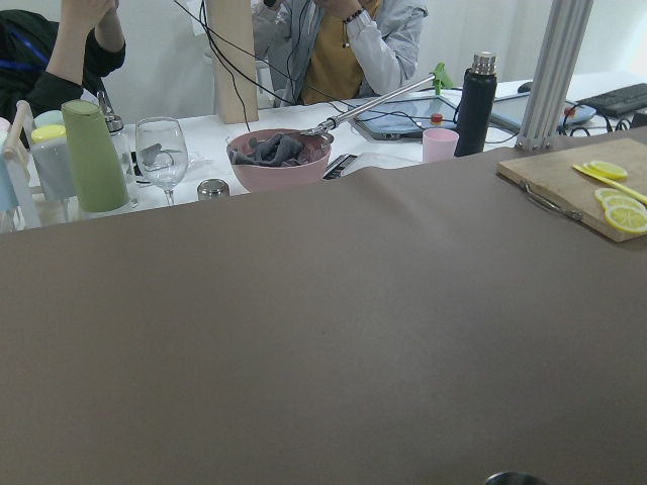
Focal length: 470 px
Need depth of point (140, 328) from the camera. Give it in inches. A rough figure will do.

18in

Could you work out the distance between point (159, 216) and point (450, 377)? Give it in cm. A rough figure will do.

44cm

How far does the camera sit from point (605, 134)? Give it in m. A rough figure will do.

0.96m

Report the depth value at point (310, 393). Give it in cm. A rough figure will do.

41cm

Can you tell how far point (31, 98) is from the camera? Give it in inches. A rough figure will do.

41in

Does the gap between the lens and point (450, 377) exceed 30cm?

yes

